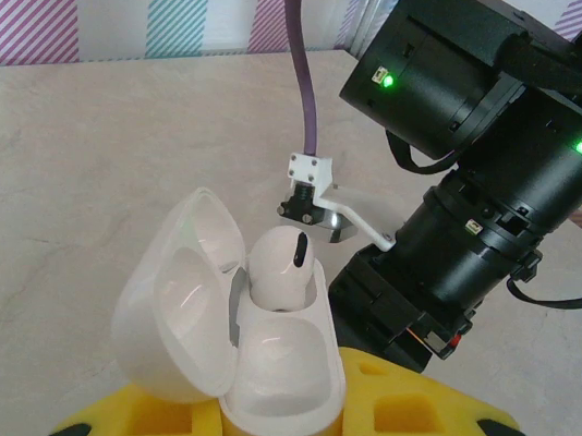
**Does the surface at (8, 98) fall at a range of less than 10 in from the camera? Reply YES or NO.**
NO

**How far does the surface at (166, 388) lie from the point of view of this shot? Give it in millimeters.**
Depth: 61 mm.

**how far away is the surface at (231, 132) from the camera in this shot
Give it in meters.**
The depth is 0.490 m.

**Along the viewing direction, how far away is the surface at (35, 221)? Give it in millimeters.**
About 322 mm.

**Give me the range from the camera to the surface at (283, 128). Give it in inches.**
Close to 20.9 in.

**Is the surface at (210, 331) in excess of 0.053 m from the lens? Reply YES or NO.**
YES

